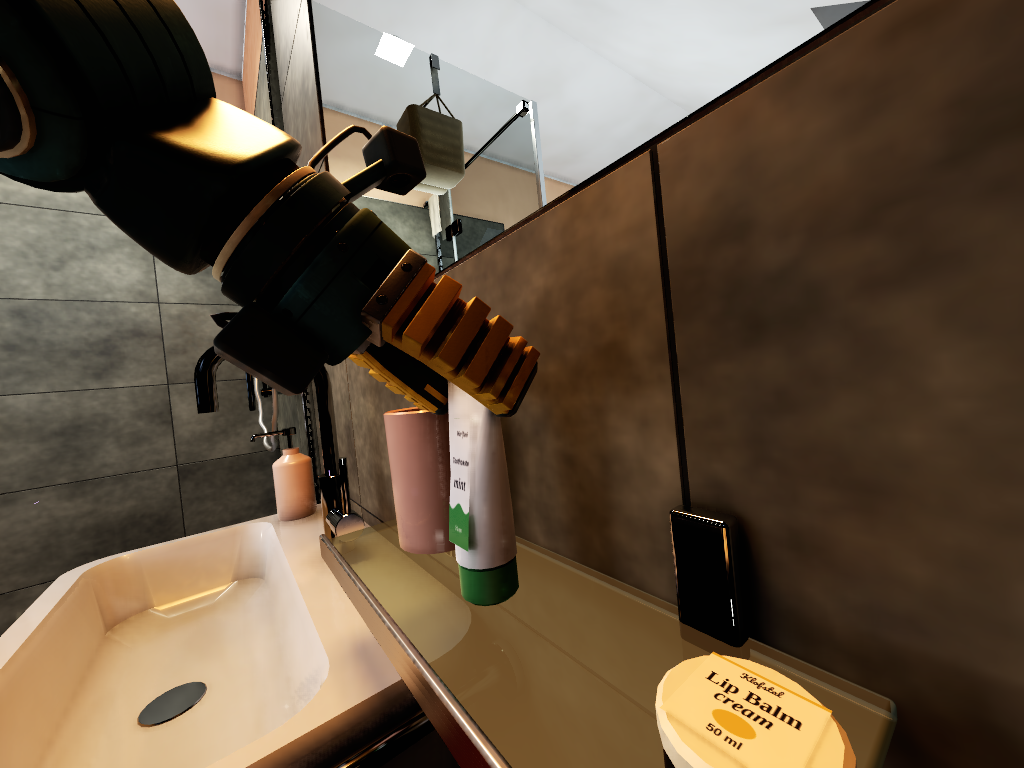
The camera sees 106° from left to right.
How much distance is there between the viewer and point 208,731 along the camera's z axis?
1.294 feet

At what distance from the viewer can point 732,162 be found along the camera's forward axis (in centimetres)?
15.9

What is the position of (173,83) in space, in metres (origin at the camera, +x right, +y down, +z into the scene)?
(-0.122, -0.108, 0.139)

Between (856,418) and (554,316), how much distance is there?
0.518ft

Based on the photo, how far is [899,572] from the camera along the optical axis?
130 mm

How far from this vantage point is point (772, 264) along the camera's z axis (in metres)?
0.151

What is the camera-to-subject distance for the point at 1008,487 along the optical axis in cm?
11.0

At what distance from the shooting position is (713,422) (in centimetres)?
17.4

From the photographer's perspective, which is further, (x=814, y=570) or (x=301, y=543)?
(x=301, y=543)

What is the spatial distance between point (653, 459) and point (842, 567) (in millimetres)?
81

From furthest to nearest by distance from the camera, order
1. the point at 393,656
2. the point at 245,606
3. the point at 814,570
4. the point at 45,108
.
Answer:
1. the point at 245,606
2. the point at 393,656
3. the point at 814,570
4. the point at 45,108

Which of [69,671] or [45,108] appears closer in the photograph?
[45,108]

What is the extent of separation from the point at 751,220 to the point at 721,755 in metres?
0.176

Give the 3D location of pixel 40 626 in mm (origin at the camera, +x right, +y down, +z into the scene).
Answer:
(-524, 270, 429)

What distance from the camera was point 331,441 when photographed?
540 millimetres

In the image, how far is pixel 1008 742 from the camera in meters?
0.114

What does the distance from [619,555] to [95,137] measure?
28.3cm

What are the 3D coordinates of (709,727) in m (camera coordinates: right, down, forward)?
(0.054, 0.094, 0.106)

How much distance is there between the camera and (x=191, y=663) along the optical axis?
19.82 inches

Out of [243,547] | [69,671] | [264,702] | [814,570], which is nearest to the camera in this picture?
[814,570]

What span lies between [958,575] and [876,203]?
0.393ft

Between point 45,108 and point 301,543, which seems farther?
point 301,543

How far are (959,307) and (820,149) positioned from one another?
0.224 ft
